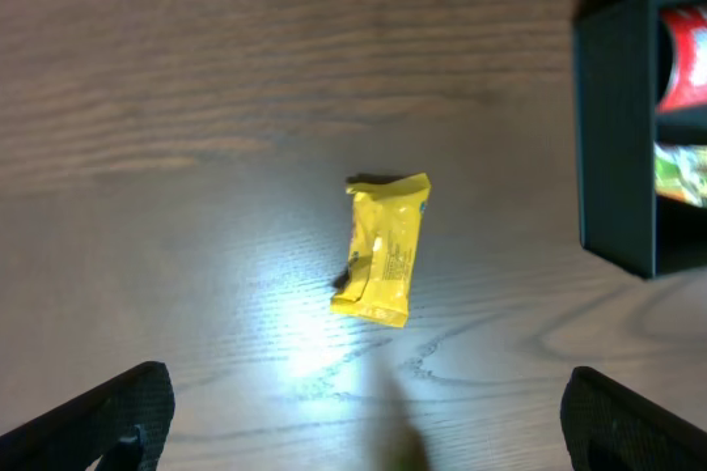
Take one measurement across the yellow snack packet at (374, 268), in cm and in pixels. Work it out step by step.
Physical size: about 10.9 cm
Edges: (366, 317), (389, 183)
Apparent size = sqrt((389 - 366)^2 + (317 - 183)^2) = 136 px
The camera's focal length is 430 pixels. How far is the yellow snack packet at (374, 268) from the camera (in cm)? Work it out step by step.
Distance = focal length * physical size / apparent size = 430 * 10.9 / 136 = 34.5 cm
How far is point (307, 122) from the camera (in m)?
0.324
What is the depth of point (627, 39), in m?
0.269
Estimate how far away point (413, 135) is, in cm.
33.2
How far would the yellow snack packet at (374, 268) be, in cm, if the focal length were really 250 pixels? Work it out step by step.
Distance = focal length * physical size / apparent size = 250 * 10.9 / 136 = 20.0 cm
